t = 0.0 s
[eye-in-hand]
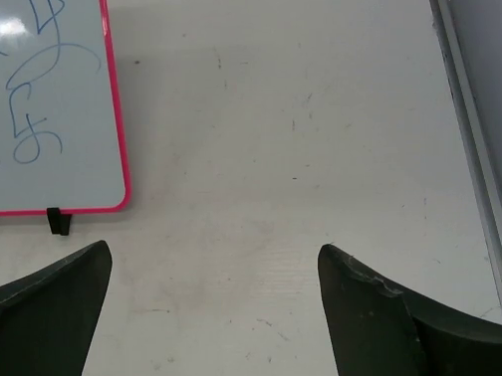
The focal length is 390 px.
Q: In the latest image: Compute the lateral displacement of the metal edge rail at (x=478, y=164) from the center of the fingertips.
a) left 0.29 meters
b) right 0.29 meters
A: b
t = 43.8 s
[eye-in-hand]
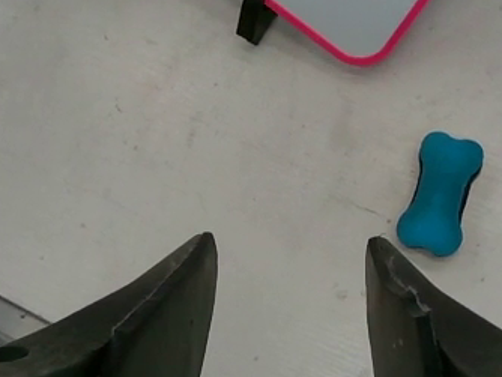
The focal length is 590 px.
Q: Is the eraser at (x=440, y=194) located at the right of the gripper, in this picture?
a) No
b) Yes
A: b
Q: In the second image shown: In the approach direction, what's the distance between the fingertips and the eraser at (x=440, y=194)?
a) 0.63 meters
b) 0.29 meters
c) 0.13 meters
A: c
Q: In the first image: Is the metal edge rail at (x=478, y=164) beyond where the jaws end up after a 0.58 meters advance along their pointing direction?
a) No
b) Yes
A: a
